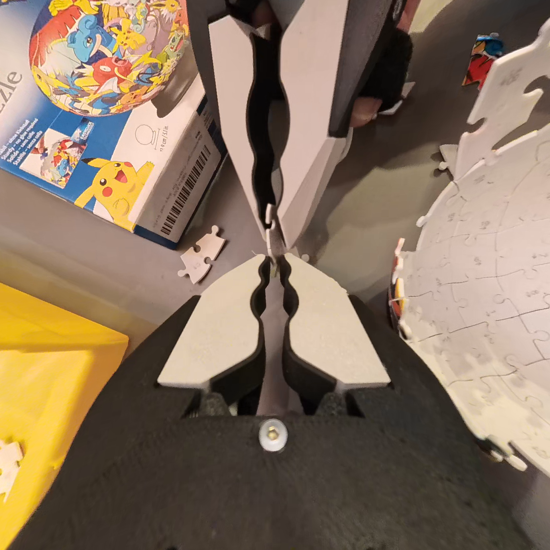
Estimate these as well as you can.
Relative to the camera, the spot at <3, 115> sits at a depth of 6.0 in.
The range from the camera to the spot at <163, 297> is 6.9 in.
The picture puts the spot at <382, 391> at a depth of 2.4 in.
